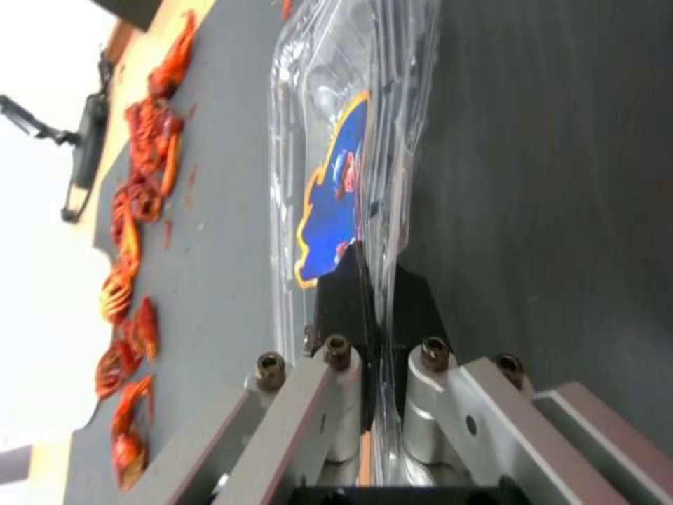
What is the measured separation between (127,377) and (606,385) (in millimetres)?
421

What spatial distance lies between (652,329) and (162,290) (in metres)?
0.383

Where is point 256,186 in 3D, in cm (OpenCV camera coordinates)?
(-6.4, -4.1, 26.6)

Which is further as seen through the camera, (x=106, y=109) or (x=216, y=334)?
(x=106, y=109)

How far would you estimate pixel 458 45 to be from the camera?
161 millimetres

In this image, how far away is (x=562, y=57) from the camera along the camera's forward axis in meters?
0.129

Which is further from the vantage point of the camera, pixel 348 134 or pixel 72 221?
pixel 72 221

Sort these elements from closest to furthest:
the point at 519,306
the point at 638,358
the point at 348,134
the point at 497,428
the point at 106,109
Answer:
the point at 497,428 → the point at 638,358 → the point at 519,306 → the point at 348,134 → the point at 106,109

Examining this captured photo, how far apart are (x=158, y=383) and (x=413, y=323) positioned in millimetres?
316

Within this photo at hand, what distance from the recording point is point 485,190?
143 mm

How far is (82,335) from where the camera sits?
1.335 feet

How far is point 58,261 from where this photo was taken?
40.8cm

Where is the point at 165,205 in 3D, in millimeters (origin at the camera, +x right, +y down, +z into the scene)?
(-195, -42, 380)

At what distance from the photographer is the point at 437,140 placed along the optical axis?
6.38 inches

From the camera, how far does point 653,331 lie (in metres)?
0.102

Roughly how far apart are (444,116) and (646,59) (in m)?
0.071

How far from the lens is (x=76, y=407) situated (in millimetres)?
414
